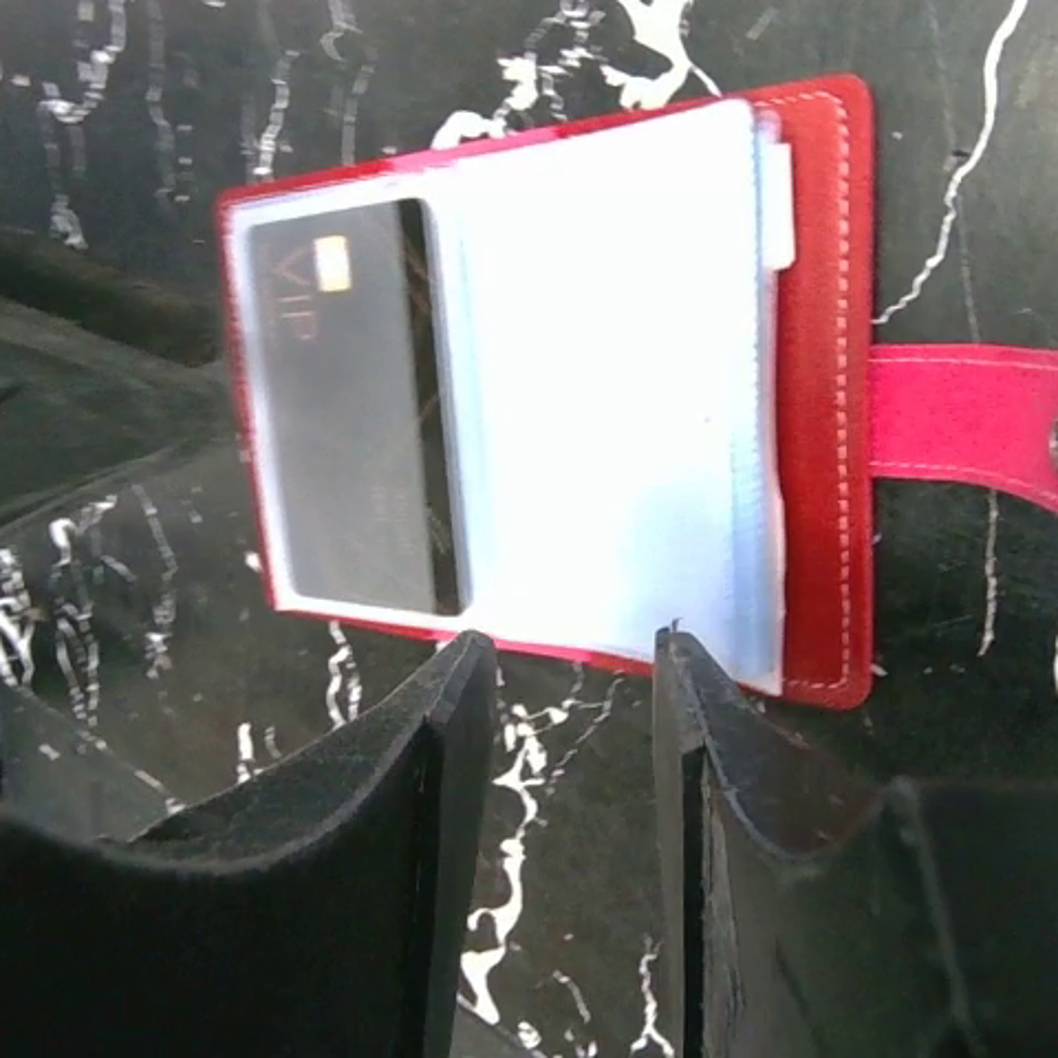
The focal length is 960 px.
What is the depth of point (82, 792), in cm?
34.5
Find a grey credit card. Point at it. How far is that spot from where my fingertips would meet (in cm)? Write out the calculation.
Where the fingertips would meet: at (568, 652), depth ≈ 14.9 cm
Grey credit card: at (347, 347), depth ≈ 20.8 cm
Ahead = object depth - fingertip depth = 20.8 - 14.9 = 5.9 cm
Right of the fingertips ≈ -5.1 cm
Down from the fingertips ≈ -5.9 cm
Distance = √(ahead² + right² + down²) = √(5.9² + (-5.1)² + (-5.9)²) = 9.8 cm
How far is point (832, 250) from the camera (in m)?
0.15
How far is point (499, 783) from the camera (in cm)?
22.5
